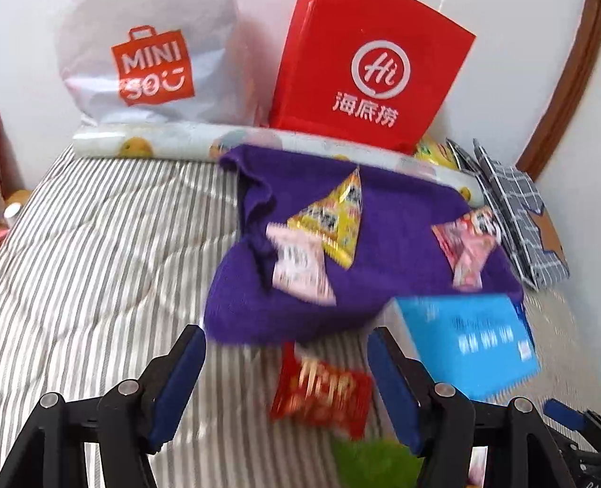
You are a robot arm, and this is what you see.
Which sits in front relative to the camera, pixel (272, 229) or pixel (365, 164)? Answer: pixel (272, 229)
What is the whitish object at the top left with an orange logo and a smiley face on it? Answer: A MINISO shopping bag
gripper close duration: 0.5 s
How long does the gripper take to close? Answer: The gripper takes 0.5 s to close.
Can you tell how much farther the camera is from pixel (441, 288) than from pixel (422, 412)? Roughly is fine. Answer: 9 inches
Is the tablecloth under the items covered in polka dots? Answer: No, the tablecloth has stripes, not polka dots.
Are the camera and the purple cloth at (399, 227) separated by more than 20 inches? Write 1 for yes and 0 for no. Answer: 0
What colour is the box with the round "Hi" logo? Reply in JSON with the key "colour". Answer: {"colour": "red"}
